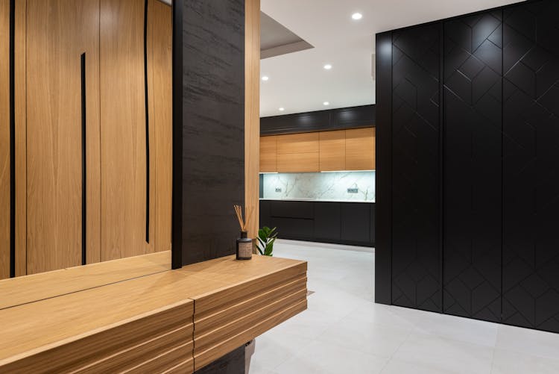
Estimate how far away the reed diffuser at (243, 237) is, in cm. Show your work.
Opposite edges: (240, 205), (243, 260)
Real span ≈ 24.5 cm
Apparent span = √((243 - 240)² + (260 - 205)²) = 55 px
Focal length ≈ 360 px
Depth = focal length · real span / apparent span = 360 · 24.5 / 55 = 160.4 cm
